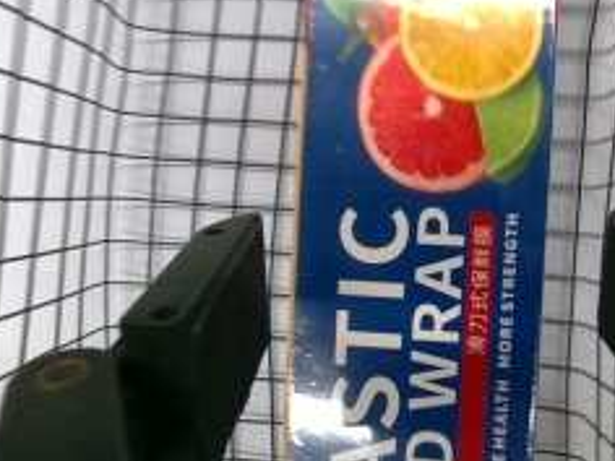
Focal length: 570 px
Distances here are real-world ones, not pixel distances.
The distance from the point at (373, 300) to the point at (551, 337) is 7.8 centimetres.
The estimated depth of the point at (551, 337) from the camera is 16.2 centimetres.
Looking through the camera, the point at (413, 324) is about 11.3 centimetres away.
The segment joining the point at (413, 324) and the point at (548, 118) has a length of 5.0 centimetres.
